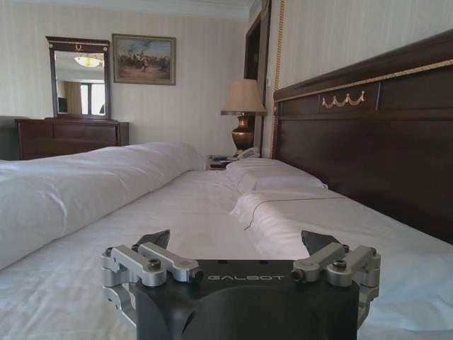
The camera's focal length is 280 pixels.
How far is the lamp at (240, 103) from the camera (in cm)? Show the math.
Real size ≈ 58.5 cm
Opposite edges: (233, 81), (252, 141)
Size in the image = sqrt((252 - 233)^2 + (141 - 81)^2) = 63 px
Distance from the camera = focal length * real size / size in the image = 280 * 58.5 / 63 = 260.0 cm
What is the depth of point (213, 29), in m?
3.675
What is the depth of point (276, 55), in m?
2.358
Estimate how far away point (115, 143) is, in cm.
333.2
